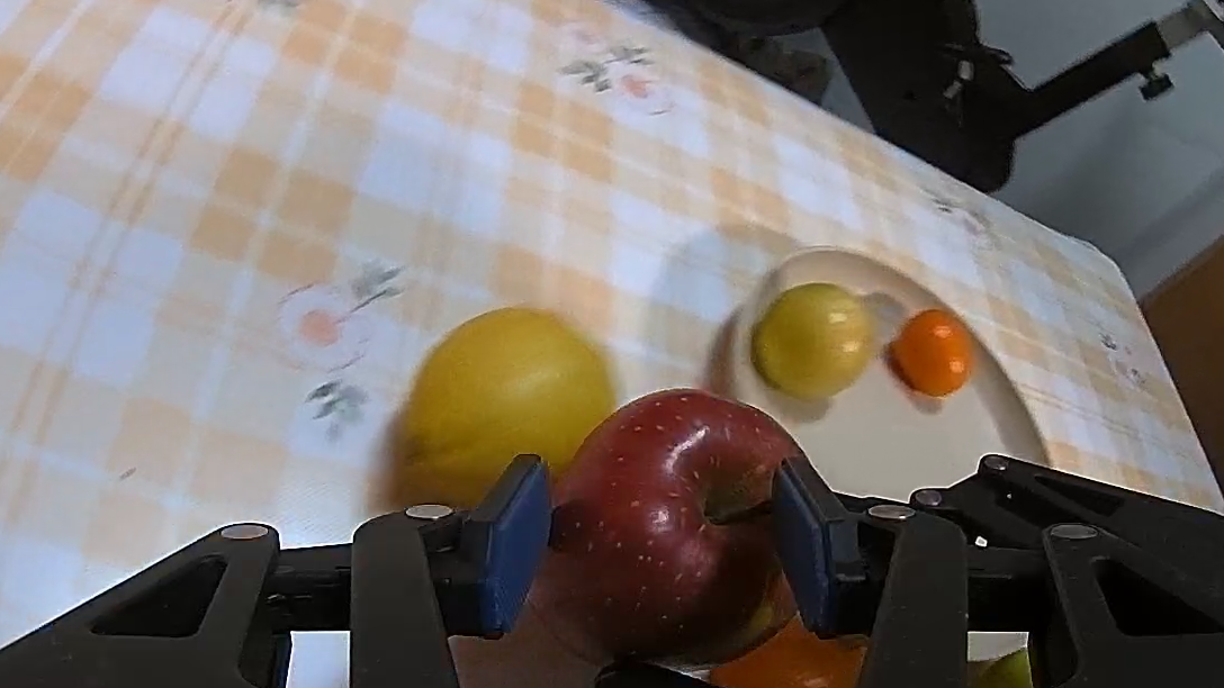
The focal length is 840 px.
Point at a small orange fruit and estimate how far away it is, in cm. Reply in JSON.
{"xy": [933, 351], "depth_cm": 37.8}
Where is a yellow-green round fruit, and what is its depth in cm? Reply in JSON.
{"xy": [815, 335], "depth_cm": 32.1}
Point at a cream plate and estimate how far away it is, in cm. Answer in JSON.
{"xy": [883, 437], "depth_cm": 36.0}
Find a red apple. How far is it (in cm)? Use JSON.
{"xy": [658, 564], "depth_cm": 13.8}
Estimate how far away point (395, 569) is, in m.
0.089
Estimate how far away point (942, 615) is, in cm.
7.8
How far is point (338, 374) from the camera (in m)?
0.242
